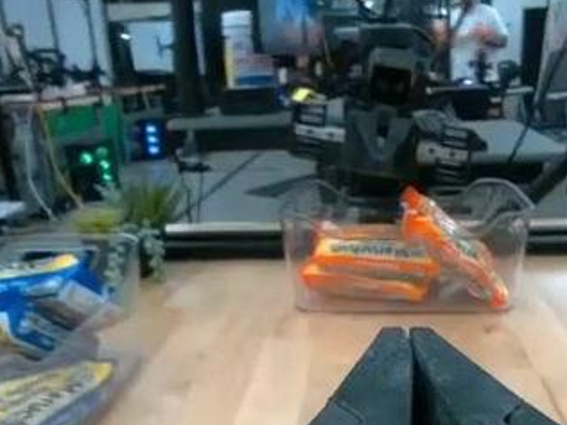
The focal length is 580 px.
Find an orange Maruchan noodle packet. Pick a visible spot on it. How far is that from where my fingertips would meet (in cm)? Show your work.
Where the fingertips would meet: pixel (412, 363), depth ≈ 11.0 cm
Orange Maruchan noodle packet: pixel (327, 282), depth ≈ 59.3 cm
Forward = object depth - fingertip depth = 59.3 - 11.0 = 48.3 cm
Right of the fingertips ≈ -4.1 cm
Down from the fingertips ≈ 0.1 cm
Straight-line distance = √(forward² + right² + down²) = √(48.3² + (-4.1)² + 0.1²) = 48.5 cm
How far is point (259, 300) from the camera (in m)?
0.63
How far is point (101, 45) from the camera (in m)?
5.10
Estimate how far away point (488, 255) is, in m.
0.58
